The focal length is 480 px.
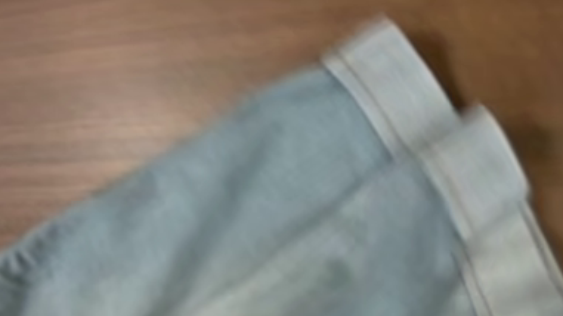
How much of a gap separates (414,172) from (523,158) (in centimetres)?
5.0

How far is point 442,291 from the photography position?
7.73 inches

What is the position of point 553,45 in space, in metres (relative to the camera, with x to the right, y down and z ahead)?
(0.120, -0.050, 0.198)

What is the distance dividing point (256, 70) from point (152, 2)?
7.5 cm

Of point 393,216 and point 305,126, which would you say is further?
point 305,126

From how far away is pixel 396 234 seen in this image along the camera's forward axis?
20.7cm

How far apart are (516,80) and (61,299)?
10.88 inches

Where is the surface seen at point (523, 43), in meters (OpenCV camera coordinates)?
(0.108, -0.052, 0.203)

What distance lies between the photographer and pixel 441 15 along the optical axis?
218 millimetres

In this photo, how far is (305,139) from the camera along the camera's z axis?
0.793 ft

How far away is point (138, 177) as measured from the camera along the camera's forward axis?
0.279 meters

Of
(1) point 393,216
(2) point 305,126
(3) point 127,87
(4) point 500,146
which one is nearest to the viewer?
(4) point 500,146

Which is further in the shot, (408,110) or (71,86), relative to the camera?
(71,86)

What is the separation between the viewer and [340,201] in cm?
23.2

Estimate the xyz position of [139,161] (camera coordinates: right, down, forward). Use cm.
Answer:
(-7.7, 0.2, 27.9)

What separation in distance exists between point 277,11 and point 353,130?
74 millimetres

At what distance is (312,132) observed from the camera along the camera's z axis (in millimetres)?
240

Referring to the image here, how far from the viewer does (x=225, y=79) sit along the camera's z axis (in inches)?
10.25

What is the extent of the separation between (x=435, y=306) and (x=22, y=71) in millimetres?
274

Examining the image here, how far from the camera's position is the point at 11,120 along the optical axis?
1.037ft

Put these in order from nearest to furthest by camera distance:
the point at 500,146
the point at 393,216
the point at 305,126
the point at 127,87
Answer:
1. the point at 500,146
2. the point at 393,216
3. the point at 305,126
4. the point at 127,87

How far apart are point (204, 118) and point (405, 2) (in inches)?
4.68

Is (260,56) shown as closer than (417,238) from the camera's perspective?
No
